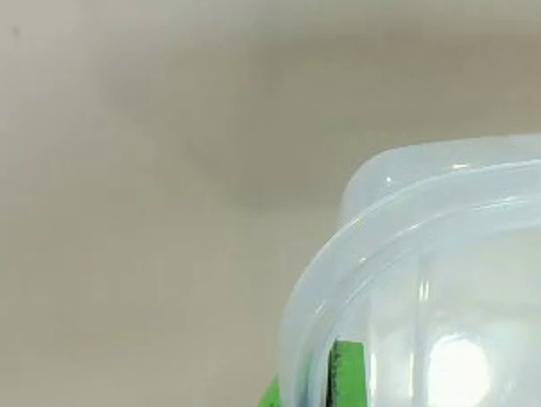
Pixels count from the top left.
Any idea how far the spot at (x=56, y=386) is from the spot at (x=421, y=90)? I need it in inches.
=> 10.6 in
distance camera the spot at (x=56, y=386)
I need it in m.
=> 0.365 m
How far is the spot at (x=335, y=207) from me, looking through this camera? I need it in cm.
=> 34.2 cm
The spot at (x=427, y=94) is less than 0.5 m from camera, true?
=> Yes
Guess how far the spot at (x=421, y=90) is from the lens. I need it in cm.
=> 32.5 cm
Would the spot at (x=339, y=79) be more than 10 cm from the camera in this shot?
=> Yes
